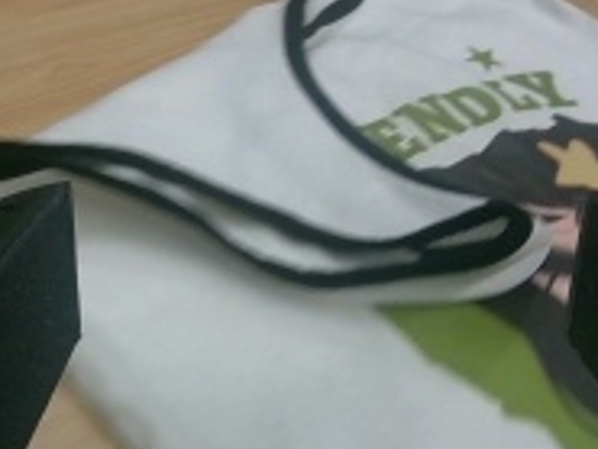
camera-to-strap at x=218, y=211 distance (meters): 0.221
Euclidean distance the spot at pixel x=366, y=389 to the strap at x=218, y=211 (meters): 0.071
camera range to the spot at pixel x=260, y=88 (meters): 0.273
